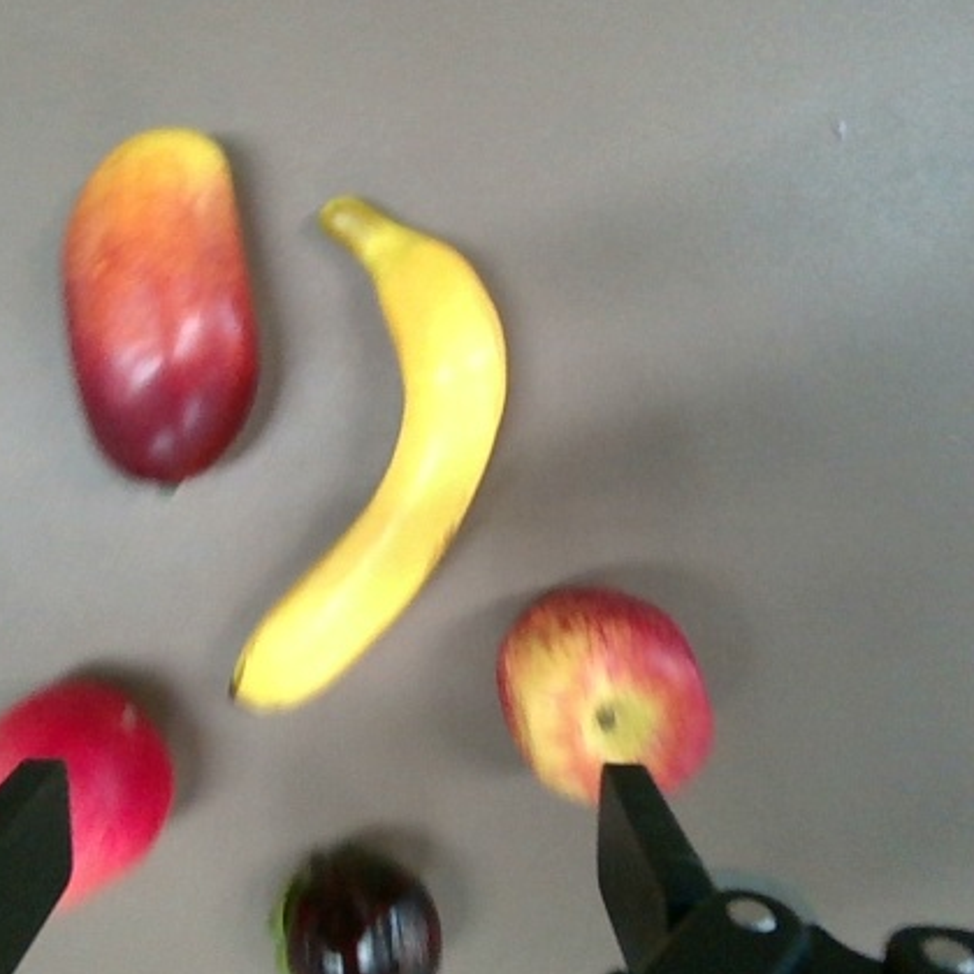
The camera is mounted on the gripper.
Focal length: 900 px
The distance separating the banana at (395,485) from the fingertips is 16 cm.
